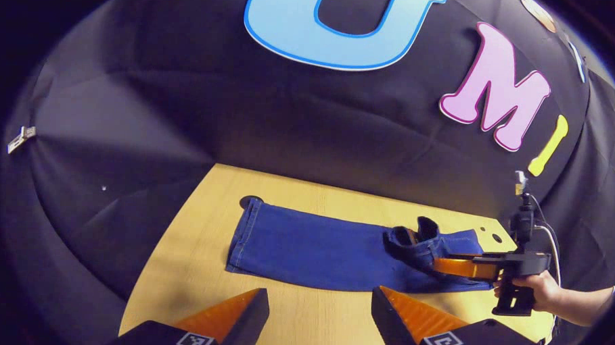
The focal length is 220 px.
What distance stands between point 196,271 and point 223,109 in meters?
0.337

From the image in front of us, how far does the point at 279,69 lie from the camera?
327mm

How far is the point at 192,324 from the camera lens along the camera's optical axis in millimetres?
73

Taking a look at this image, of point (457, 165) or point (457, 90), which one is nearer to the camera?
point (457, 90)

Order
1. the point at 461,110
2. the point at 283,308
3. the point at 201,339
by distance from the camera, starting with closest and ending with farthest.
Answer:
the point at 201,339, the point at 283,308, the point at 461,110

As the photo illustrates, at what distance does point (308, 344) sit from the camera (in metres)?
0.207

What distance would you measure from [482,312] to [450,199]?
0.396m

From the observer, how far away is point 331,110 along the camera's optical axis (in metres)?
0.386

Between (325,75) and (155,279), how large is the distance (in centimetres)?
46.2

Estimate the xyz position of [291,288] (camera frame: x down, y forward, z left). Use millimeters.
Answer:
(201, 287, 27)

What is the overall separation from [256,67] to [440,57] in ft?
1.086

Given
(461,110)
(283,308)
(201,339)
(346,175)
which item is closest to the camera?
(201,339)

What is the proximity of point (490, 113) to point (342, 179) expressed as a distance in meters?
0.417

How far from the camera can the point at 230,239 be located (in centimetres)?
35.1

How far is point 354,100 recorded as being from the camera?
1.206ft

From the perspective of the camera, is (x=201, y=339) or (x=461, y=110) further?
(x=461, y=110)

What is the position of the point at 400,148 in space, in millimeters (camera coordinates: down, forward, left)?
(-64, 440, -201)

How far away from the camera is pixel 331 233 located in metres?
0.419

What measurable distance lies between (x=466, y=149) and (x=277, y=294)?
1.754 feet

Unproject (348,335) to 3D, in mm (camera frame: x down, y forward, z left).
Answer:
(269, 225, -56)

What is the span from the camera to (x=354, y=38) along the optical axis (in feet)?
0.916

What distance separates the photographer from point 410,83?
1.102 ft

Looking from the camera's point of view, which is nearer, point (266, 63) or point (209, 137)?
point (266, 63)
